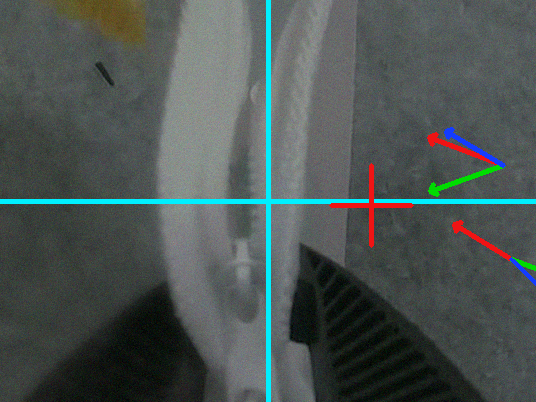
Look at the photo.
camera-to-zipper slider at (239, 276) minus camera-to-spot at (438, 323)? Roughly -0.206 metres
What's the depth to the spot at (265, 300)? Roughly 0.120 metres
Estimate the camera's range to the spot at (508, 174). Roughly 0.333 metres
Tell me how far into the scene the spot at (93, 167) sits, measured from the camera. Roughly 0.291 metres
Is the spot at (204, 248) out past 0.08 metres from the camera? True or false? True
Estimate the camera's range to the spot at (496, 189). Roughly 0.331 metres
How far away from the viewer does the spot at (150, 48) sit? Roughly 0.294 metres
